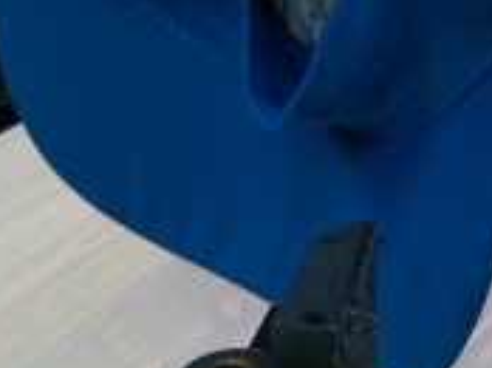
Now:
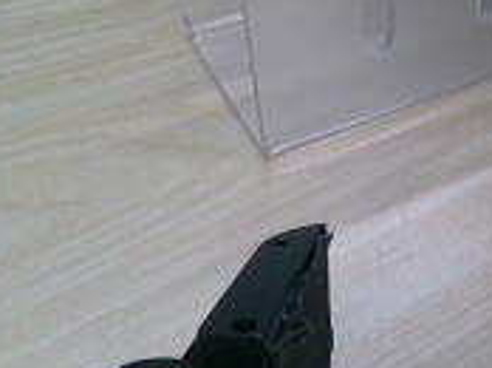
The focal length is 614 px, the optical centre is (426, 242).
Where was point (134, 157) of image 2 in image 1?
out of view
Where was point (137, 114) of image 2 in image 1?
out of view
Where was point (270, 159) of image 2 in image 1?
out of view
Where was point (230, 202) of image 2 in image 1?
out of view
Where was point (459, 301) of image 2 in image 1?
out of view
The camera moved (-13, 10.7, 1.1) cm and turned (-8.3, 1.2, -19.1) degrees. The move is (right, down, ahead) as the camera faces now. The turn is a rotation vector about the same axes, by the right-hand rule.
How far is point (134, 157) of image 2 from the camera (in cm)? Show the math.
Match in image 1: out of view, so can't triangulate
Depth by eye ≈ 17.3 cm
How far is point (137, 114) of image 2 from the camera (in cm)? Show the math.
Match in image 1: out of view, so can't triangulate
Depth by eye ≈ 18.3 cm
